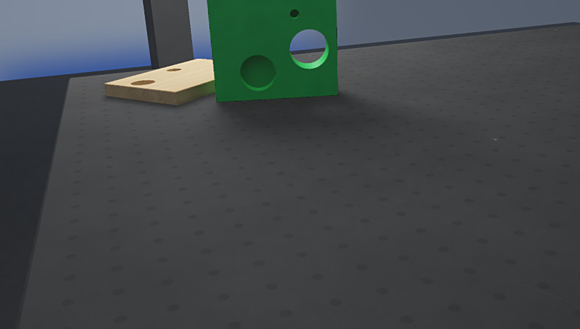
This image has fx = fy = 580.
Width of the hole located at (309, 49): 3.1cm
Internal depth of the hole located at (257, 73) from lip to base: 1.1cm
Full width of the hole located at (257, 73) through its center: 2.9cm
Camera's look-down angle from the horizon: 20 degrees
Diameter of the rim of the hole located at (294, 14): 0.7cm
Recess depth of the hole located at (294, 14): 1.1cm
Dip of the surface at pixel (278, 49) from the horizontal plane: 90 degrees
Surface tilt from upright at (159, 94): 0 degrees
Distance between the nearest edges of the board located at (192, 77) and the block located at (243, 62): 1.2cm
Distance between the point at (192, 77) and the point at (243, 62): 7.3cm
